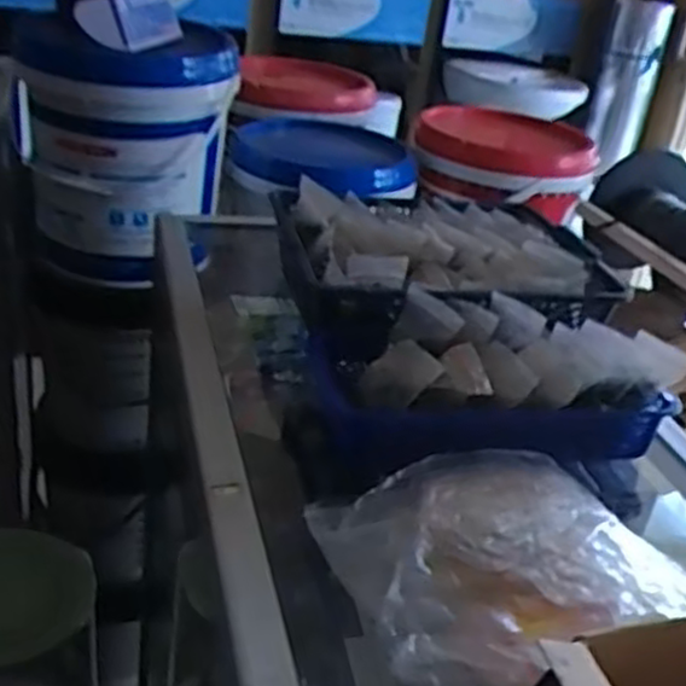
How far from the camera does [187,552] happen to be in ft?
5.078

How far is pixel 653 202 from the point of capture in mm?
2077

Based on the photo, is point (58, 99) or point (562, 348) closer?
point (562, 348)

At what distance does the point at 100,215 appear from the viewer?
125.5cm

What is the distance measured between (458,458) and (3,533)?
116.4 cm

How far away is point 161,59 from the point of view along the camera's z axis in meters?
1.218

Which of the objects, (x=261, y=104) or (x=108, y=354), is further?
(x=261, y=104)

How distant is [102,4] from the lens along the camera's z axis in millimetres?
1199

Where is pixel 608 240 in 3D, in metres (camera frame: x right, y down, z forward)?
(0.604, -0.233, 1.988)

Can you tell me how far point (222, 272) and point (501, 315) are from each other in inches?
28.39

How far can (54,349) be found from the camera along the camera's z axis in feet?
4.806

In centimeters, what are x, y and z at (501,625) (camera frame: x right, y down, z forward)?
(8.3, 14.8, 45.5)

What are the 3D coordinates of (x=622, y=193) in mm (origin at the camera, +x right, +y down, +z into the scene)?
(697, -372, 2176)

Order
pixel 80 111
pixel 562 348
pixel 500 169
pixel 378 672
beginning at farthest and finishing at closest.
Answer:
pixel 500 169, pixel 80 111, pixel 562 348, pixel 378 672

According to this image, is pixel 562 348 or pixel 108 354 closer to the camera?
pixel 562 348

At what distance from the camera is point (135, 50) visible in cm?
124.9

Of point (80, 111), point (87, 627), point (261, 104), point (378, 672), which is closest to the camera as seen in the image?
point (378, 672)

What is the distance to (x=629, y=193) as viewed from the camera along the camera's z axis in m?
2.155

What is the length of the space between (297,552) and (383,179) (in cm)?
79.0

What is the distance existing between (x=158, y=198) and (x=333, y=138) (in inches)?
17.88

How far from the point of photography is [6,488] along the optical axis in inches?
62.89

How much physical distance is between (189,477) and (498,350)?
89.7cm

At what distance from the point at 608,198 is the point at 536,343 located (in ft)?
5.255
